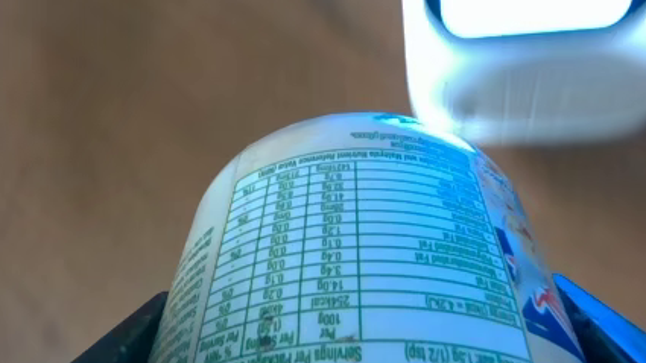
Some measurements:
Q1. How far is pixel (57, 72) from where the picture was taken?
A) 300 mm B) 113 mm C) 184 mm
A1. A)

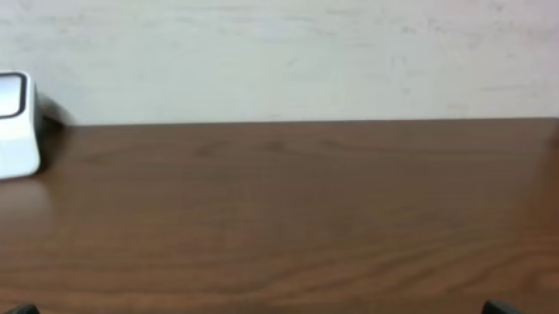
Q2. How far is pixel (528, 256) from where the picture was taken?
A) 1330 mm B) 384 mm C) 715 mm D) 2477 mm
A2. B)

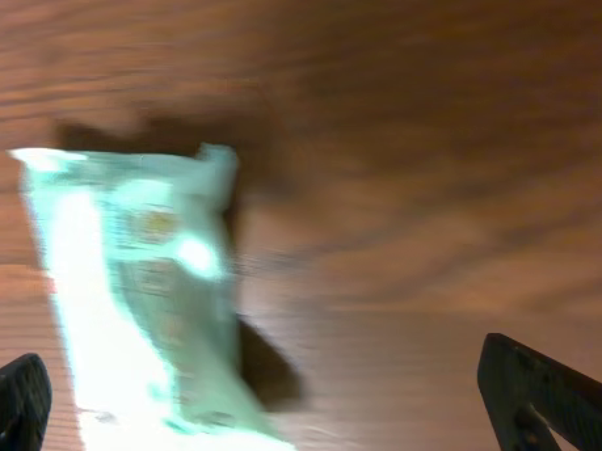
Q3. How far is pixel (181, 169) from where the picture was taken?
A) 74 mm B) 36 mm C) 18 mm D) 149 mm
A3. D)

